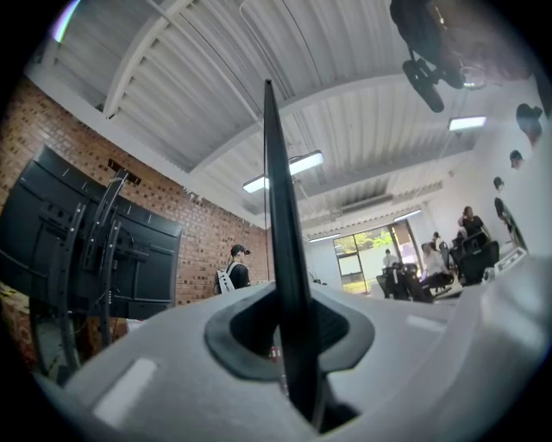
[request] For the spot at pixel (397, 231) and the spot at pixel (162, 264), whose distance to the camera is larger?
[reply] The spot at pixel (397, 231)
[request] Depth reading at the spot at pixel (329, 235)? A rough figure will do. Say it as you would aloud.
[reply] Three hundred forty-five centimetres
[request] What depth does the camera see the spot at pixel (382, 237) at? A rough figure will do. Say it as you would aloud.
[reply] Two hundred ninety-one centimetres
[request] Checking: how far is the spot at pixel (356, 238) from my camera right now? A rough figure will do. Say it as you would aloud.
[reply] Three hundred twenty centimetres
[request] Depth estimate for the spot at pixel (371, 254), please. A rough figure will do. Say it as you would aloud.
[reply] Two hundred ninety-five centimetres
